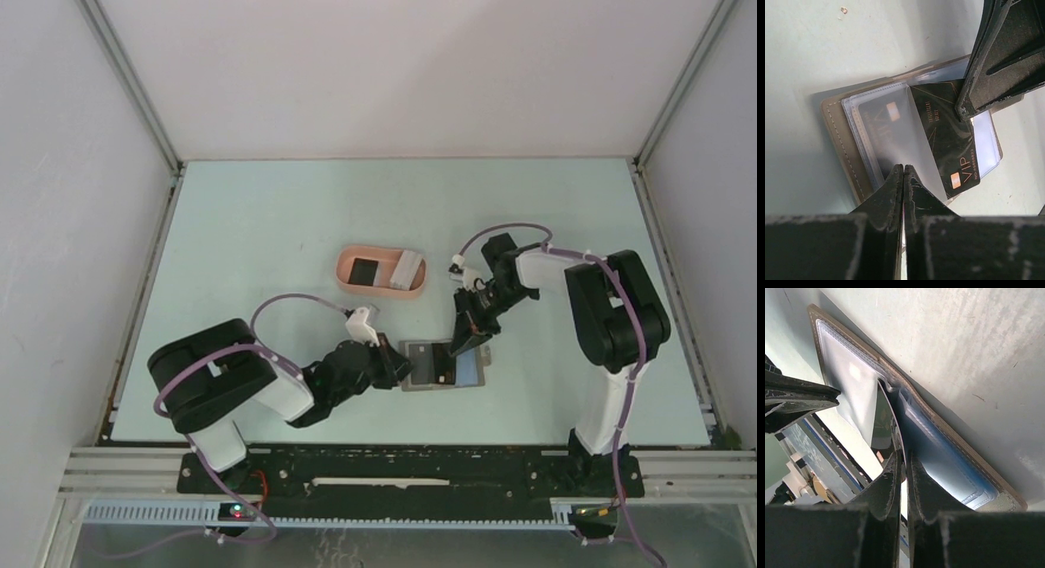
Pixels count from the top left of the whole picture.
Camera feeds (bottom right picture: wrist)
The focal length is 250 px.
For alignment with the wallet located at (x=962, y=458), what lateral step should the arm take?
right 28 millimeters
